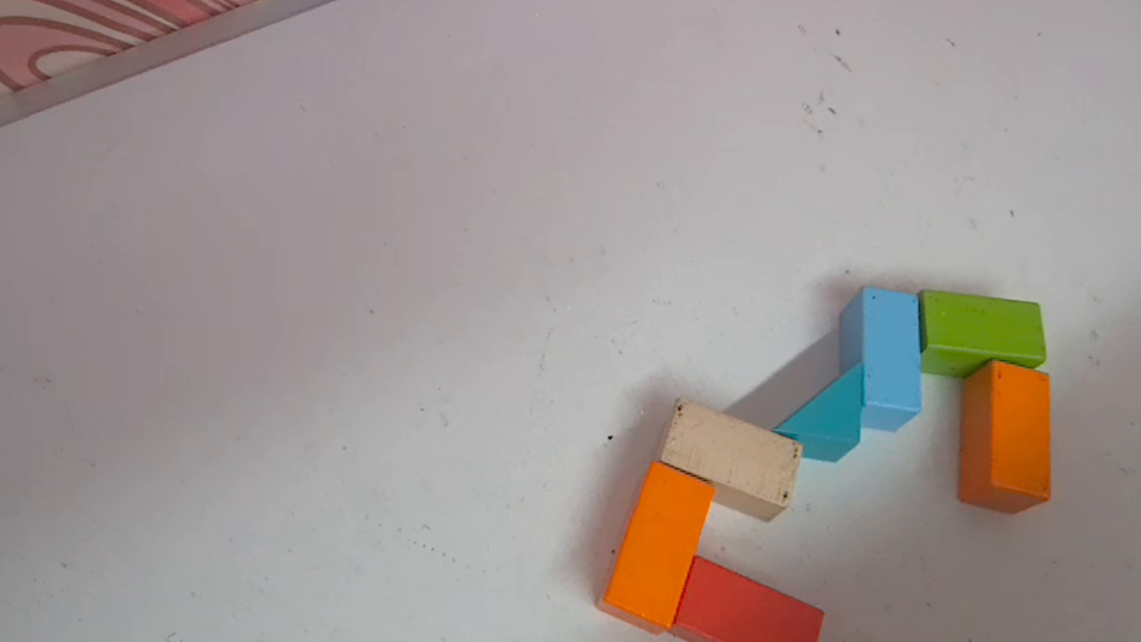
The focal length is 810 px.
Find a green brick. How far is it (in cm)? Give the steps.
Pixel: (978, 329)
Edges: (922, 334), (1043, 334)
Size in pixels = 1043 − 922 = 121 px
Real size ≈ 6.0 cm
Distance = focal length × real size / size in pixels = 810 × 6.0 / 121 = 40.2 cm
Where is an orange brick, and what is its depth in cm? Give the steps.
Pixel: (1009, 395)
Edges: (1004, 364), (1004, 511)
Size in pixels = 511 − 364 = 147 px
Real size ≈ 6.4 cm
Distance = focal length × real size / size in pixels = 810 × 6.4 / 147 = 35.3 cm
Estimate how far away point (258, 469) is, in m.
0.35
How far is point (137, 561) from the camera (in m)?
0.33
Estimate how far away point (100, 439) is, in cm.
34.5
